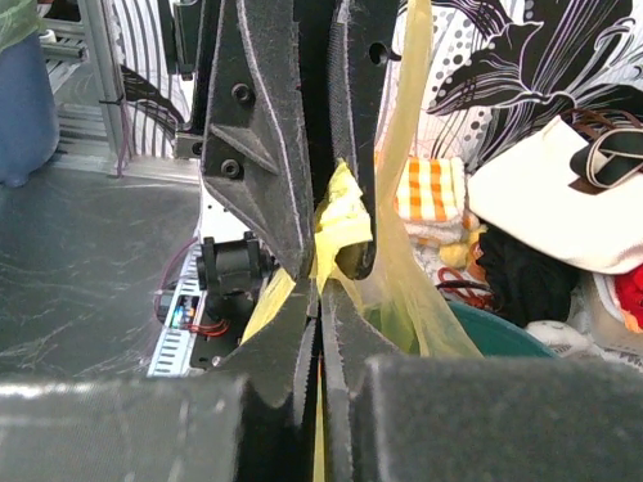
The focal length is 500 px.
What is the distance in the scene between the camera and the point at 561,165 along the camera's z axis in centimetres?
77.6

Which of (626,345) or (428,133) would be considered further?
(428,133)

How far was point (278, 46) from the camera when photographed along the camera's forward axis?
0.500ft

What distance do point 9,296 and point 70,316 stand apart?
98 millimetres

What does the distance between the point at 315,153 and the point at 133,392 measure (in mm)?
149

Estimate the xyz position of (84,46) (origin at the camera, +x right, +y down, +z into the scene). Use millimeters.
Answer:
(-549, -449, 1130)

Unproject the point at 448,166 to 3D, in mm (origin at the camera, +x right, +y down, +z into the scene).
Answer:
(217, -129, 858)

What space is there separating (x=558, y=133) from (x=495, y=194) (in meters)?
0.14

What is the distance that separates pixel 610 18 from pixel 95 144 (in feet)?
2.88

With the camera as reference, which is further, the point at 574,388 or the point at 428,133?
the point at 428,133

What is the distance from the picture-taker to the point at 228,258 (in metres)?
0.59

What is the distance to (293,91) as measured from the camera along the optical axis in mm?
156

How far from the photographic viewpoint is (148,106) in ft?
2.81

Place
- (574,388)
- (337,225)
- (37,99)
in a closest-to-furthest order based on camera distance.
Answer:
(574,388) → (337,225) → (37,99)

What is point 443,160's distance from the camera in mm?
865

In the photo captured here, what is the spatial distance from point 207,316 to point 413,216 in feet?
1.14

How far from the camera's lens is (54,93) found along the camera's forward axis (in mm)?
1010

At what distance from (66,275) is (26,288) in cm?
5.4

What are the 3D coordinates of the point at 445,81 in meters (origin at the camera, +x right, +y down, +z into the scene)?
(0.200, -0.258, 0.799)

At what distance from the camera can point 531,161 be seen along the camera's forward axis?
2.620 ft

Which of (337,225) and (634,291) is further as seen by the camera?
(634,291)

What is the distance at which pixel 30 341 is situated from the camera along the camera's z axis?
656mm

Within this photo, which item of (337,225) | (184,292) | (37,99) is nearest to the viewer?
(337,225)
